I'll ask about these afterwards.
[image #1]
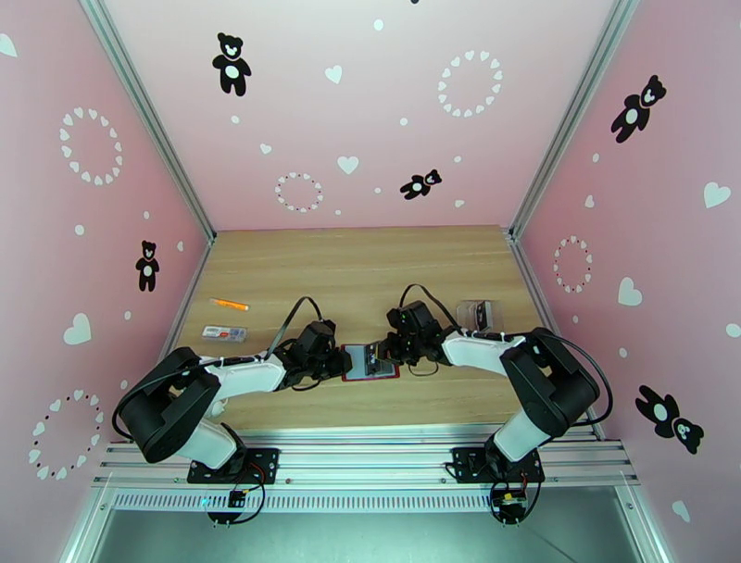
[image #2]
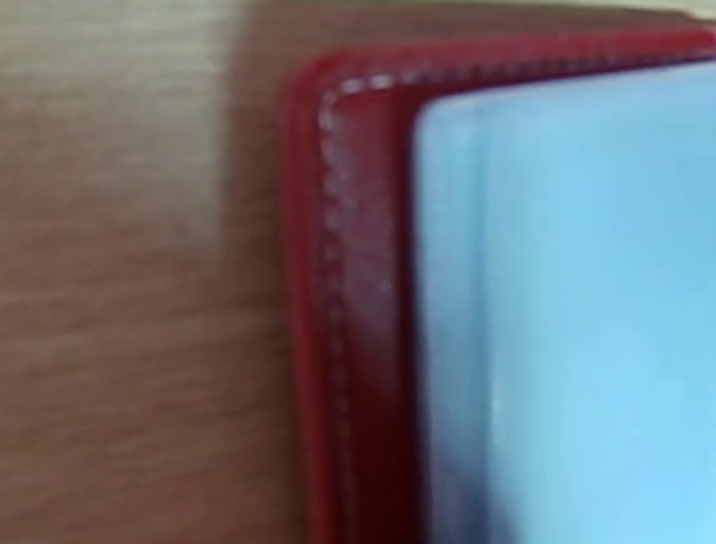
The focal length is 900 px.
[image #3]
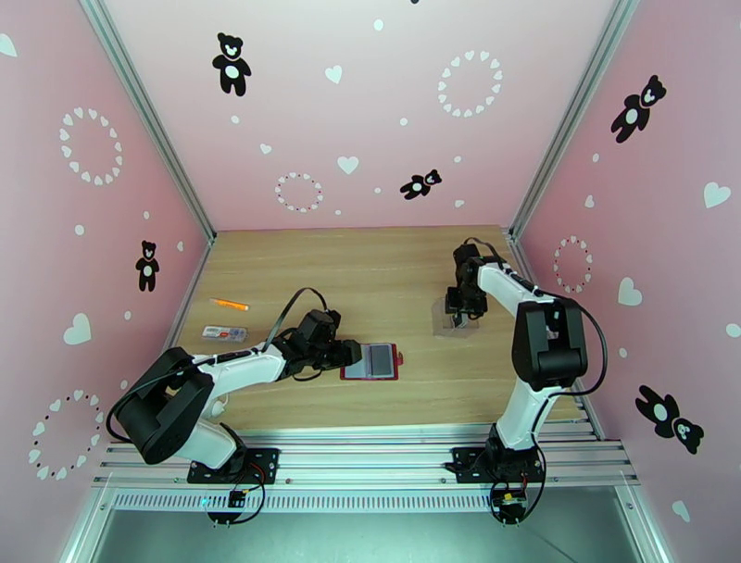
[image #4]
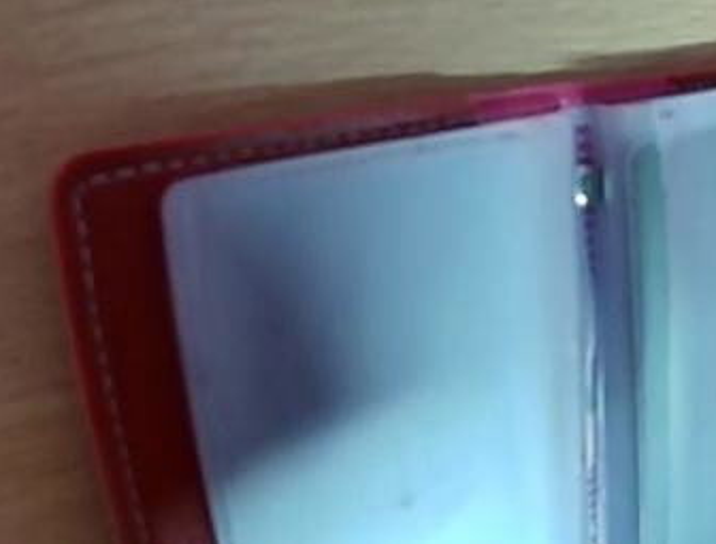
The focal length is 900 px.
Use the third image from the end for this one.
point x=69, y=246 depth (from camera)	7.4cm.
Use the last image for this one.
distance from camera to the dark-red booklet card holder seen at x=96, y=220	9.3cm.
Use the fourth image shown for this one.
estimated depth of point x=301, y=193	10.3cm.
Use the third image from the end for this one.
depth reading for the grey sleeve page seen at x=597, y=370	9.4cm.
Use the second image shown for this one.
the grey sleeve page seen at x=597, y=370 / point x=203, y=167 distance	4.7cm.
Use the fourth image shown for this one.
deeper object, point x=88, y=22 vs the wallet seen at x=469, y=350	The wallet seen at x=469, y=350.
